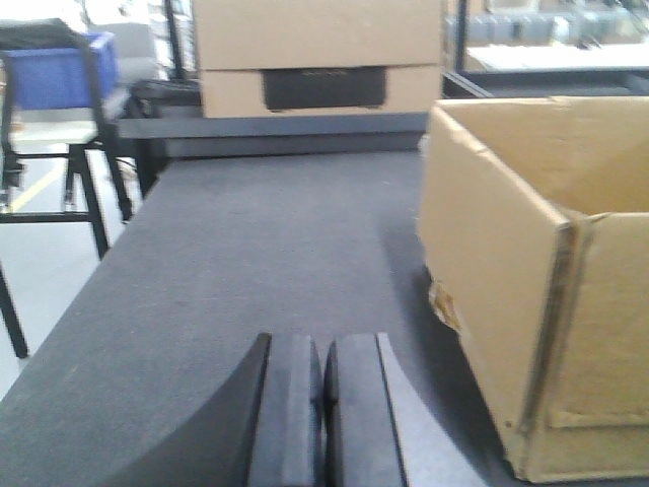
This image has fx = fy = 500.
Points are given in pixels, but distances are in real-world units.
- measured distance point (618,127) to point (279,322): 441 millimetres
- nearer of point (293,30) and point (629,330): Point (629,330)
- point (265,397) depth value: 82 millimetres
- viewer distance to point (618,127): 576 millimetres
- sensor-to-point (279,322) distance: 537 millimetres
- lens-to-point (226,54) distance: 992 millimetres
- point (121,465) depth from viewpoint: 382 millimetres
